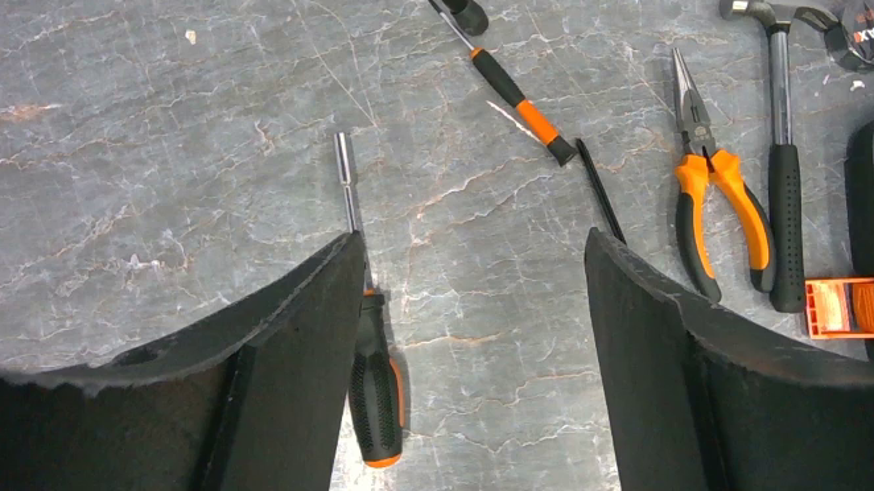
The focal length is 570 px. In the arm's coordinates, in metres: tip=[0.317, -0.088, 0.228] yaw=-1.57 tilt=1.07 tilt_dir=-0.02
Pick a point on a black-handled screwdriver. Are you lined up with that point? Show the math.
Black-handled screwdriver: at (372, 380)
Going straight down, the gripper lands at: (466, 271)
Gap right in the image ≈ -0.052 m
Gap up in the image ≈ -0.062 m
Image right, in the arm's axes = (cos(yaw), sin(yaw)) = (cos(-1.57), sin(-1.57)) = (0.001, -1.000)
Image up, in the arm's axes = (-sin(yaw), cos(yaw)) = (1.000, 0.001)
Move = gap right × image right + gap up × image up = -0.052 × (0.001, -1.000) + (-0.062) × (1.000, 0.001) = (-0.062, 0.052) m
Goal = tip + move = (0.317, -0.088) + (-0.062, 0.052) = (0.255, -0.036) m
Length of the move = √((-0.062)² + 0.052²) = 0.081 m
Lined up (within 0.02 m)? 0.081 ≥ 0.02, so no
